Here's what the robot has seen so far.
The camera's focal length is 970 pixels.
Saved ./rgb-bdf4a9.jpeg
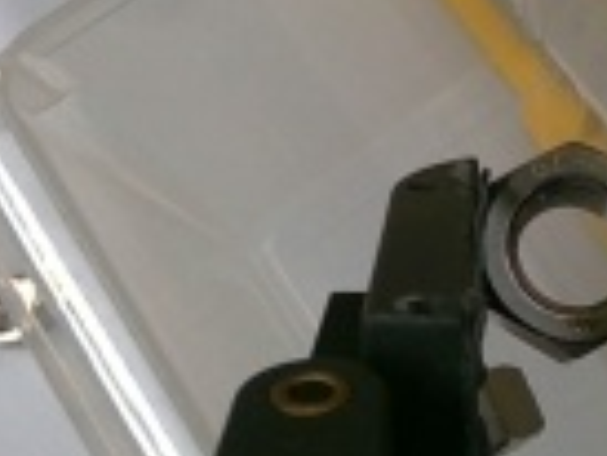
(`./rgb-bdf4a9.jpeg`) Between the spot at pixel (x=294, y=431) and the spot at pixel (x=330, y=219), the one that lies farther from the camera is the spot at pixel (x=330, y=219).
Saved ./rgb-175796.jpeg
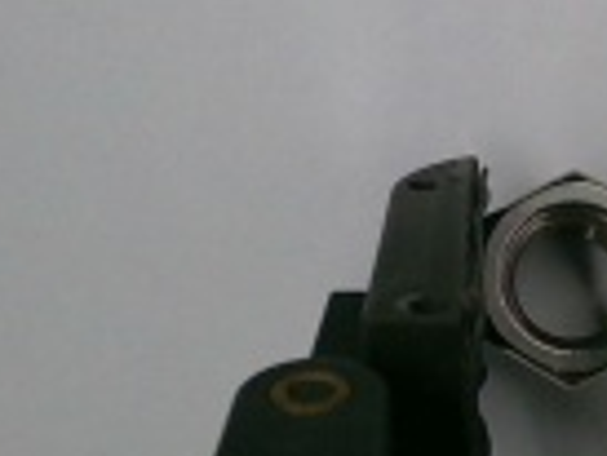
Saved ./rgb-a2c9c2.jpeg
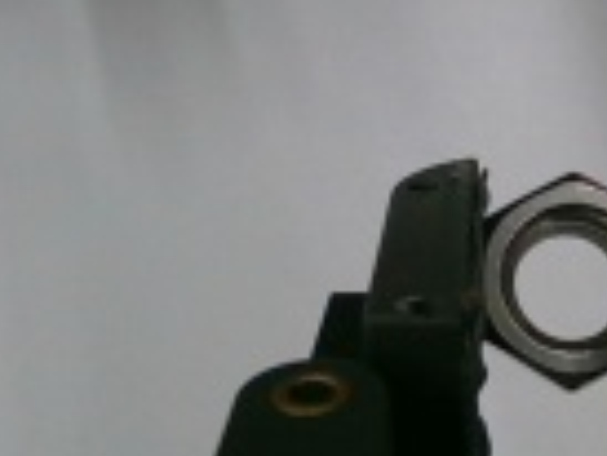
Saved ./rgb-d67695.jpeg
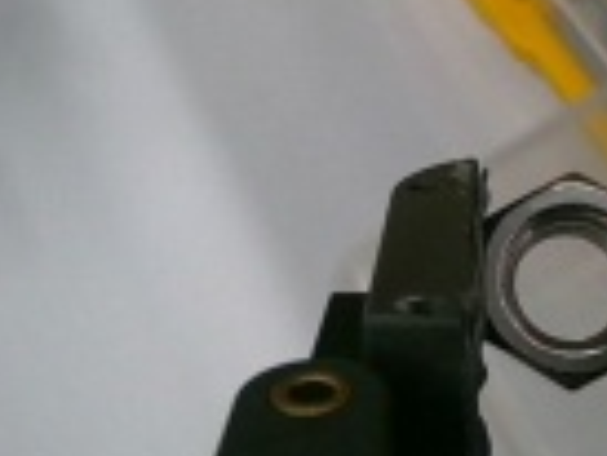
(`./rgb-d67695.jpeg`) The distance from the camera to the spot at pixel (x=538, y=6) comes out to 34.0cm.
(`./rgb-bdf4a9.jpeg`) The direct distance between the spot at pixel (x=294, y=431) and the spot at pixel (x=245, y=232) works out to 23.8cm.
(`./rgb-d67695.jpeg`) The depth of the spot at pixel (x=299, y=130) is 38.2cm.
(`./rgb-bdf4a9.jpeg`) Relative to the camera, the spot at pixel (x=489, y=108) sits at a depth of 29.8cm.
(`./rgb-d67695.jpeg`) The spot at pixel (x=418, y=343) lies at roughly 7.3cm from the camera.
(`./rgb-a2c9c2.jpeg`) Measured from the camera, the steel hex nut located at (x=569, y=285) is 23.5cm away.
